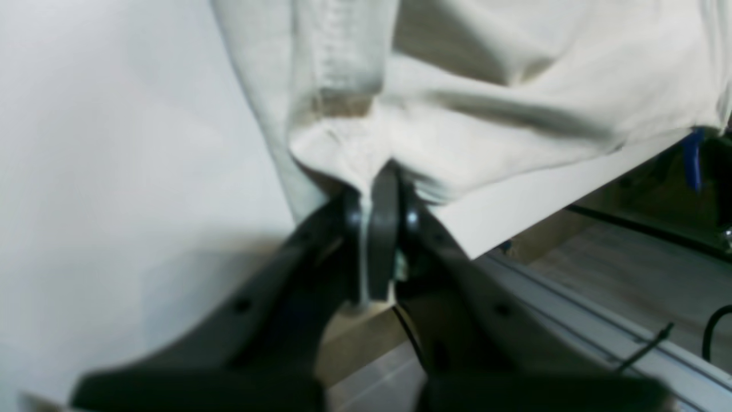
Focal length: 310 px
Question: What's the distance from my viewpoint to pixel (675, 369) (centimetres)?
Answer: 25.0 cm

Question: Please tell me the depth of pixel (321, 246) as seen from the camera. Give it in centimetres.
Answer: 8.5 cm

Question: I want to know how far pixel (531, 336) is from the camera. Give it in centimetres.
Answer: 5.7 cm

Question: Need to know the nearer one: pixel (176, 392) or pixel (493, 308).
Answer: pixel (176, 392)

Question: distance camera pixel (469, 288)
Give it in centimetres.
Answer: 6.8 cm

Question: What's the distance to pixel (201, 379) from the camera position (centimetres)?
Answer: 4.3 cm

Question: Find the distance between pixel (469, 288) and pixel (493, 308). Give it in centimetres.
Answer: 0.7 cm

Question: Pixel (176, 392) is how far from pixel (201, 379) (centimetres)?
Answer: 0.3 cm

